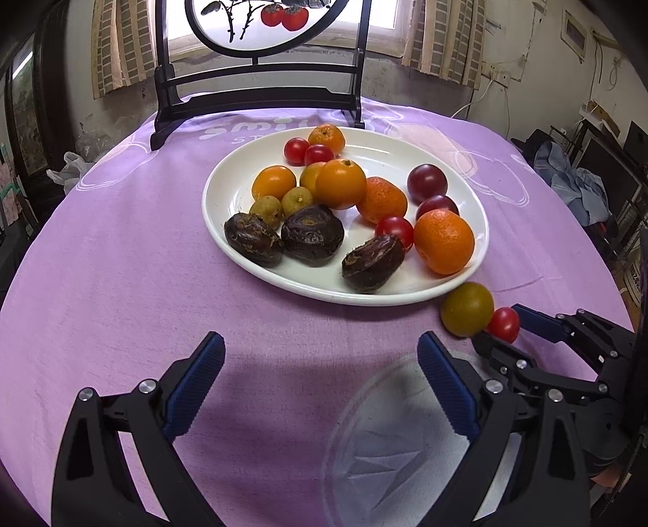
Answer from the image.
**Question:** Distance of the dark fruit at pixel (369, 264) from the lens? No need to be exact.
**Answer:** 14 cm.

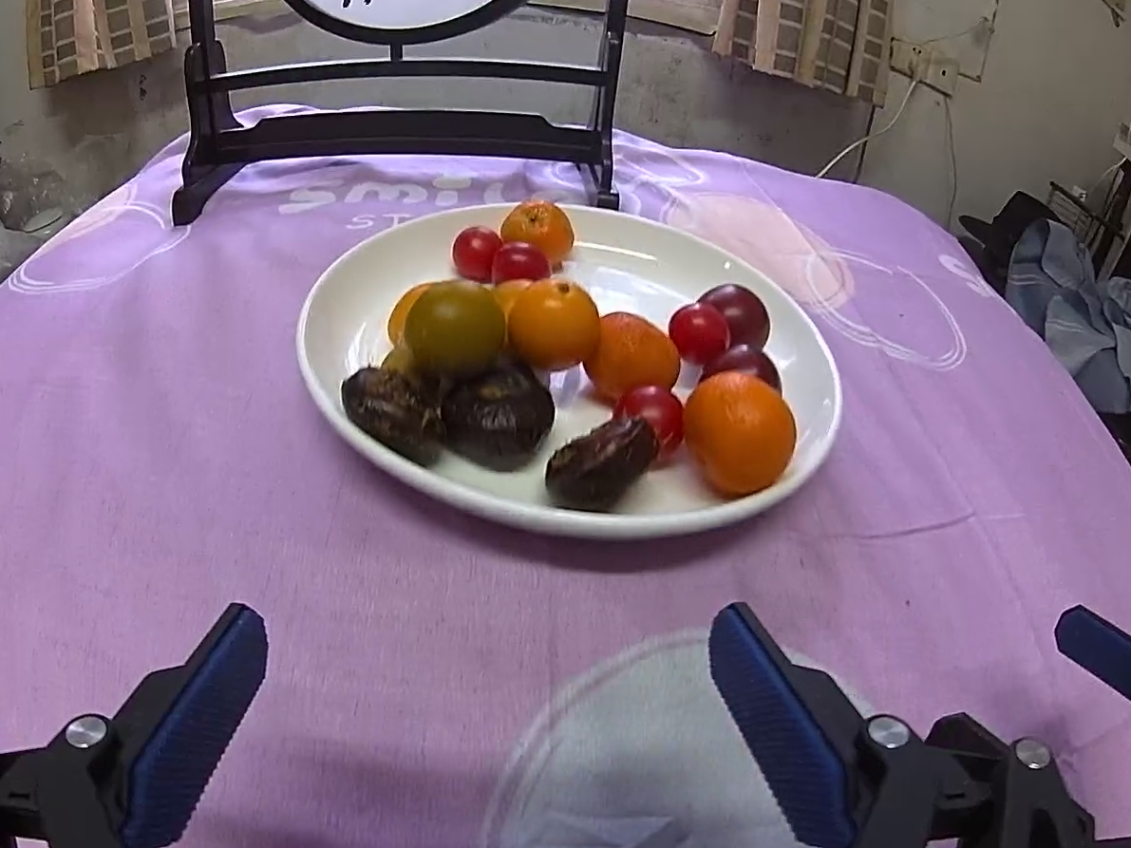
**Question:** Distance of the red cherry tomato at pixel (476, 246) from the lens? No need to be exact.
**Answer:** 31 cm.

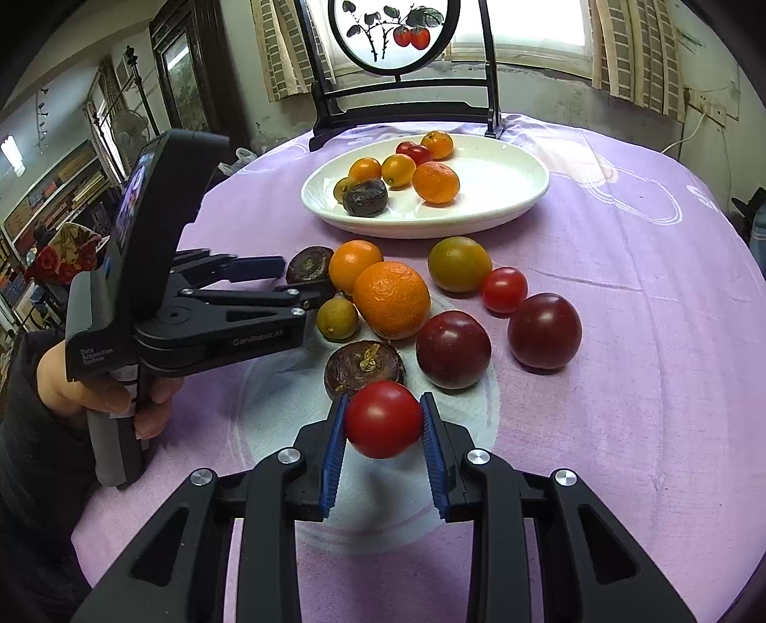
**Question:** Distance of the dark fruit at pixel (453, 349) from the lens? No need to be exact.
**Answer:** 13 cm.

